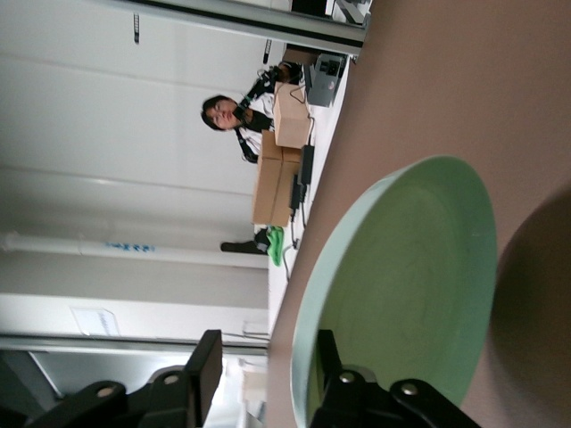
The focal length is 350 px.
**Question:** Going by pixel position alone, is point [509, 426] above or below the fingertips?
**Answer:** below

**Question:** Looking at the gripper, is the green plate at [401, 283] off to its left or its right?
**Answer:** right

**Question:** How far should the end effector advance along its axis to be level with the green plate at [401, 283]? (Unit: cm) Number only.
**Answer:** 3.8

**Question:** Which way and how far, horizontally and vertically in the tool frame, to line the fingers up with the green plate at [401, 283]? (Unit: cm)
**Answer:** 7.6 to the right; 2.1 up

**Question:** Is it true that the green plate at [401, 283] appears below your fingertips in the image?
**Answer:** no

